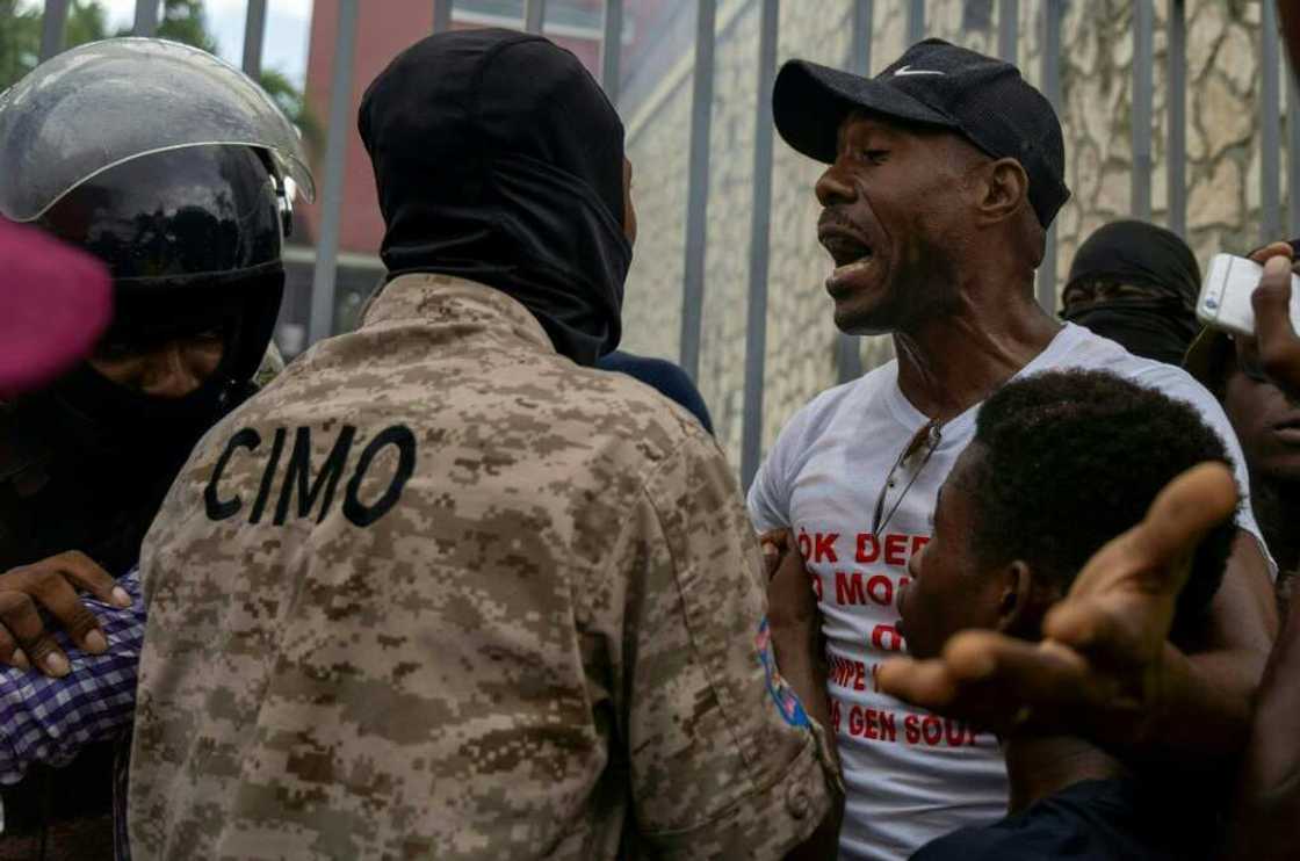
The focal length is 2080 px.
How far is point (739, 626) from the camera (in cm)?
153.2
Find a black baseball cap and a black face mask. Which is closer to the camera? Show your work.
Black baseball cap: at (933, 105), depth ≈ 215.4 cm
Black face mask: at (505, 176), depth ≈ 163.7 cm
Depths: 163.7 < 215.4
Closer to the camera: black face mask
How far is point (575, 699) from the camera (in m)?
1.49
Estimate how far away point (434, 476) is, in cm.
150.3
